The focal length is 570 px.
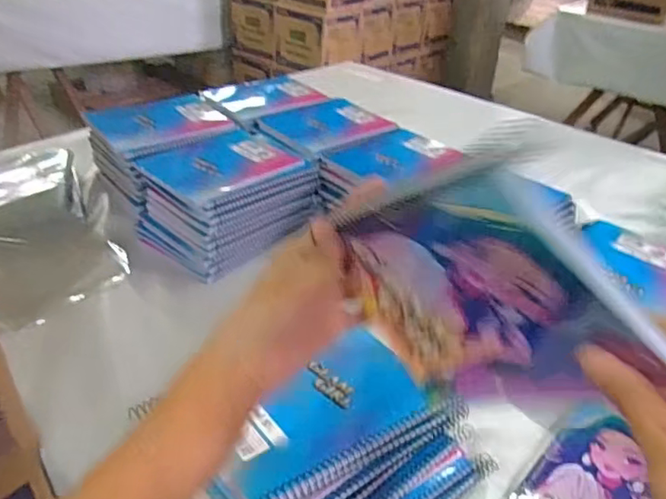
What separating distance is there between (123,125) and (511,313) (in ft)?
2.667

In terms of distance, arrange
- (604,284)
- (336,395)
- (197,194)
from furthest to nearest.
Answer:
(197,194), (336,395), (604,284)

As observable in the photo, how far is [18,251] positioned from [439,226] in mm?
724

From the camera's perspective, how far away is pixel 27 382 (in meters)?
0.631

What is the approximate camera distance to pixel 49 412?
59.1cm

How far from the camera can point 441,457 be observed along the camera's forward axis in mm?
531

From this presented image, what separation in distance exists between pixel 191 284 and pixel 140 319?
86 mm

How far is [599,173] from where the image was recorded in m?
1.112

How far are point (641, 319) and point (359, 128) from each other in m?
0.813

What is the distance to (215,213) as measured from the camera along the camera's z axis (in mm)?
767

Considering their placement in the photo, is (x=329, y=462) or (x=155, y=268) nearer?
(x=329, y=462)

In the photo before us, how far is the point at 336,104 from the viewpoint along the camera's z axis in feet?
3.571

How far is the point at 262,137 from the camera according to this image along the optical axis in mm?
937

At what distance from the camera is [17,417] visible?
53.1 centimetres

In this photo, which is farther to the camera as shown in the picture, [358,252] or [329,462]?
[329,462]

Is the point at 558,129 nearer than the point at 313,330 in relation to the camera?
No

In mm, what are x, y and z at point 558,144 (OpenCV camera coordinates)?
(461, -216, 1176)

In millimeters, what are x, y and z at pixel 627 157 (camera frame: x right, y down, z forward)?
(609, -190, 1187)

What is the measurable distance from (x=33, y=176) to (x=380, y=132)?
23.35 inches

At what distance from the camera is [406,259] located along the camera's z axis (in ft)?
1.051

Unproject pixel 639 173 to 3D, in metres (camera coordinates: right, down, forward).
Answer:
(0.598, -0.149, 1.118)

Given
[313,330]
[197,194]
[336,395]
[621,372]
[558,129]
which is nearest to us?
[621,372]

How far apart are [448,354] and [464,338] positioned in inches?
1.03
